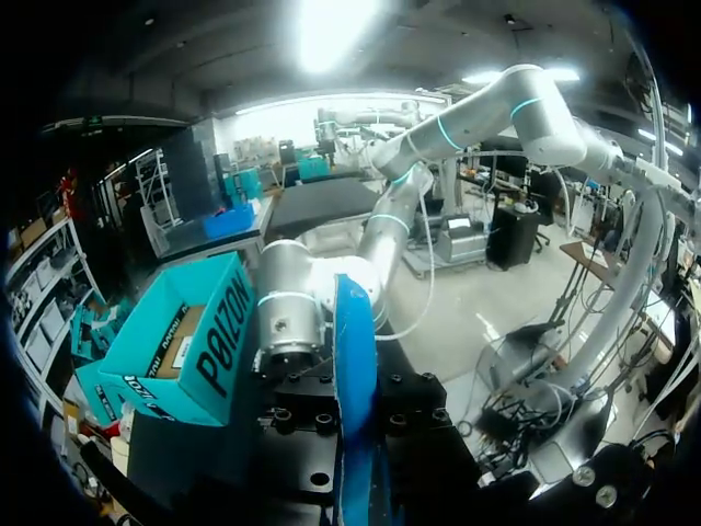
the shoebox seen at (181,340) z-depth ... 16.9 inches
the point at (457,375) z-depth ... 42.8 inches
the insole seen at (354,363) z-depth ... 3.4 inches
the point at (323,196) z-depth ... 60.8 inches
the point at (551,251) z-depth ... 81.8 inches
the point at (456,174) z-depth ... 70.5 inches
